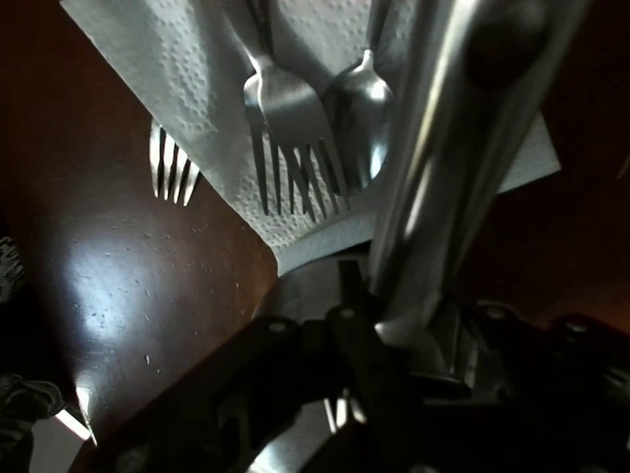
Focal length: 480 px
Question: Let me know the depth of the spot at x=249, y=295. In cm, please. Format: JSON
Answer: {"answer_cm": 29.7}

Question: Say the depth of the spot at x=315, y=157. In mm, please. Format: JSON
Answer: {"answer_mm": 227}

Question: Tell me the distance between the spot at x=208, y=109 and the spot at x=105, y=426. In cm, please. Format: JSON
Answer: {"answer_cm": 33.3}

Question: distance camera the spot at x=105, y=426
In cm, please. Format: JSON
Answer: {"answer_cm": 41.8}

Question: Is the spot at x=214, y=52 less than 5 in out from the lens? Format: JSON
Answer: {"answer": false}

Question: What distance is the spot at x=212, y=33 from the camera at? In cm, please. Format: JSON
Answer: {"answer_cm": 19.5}

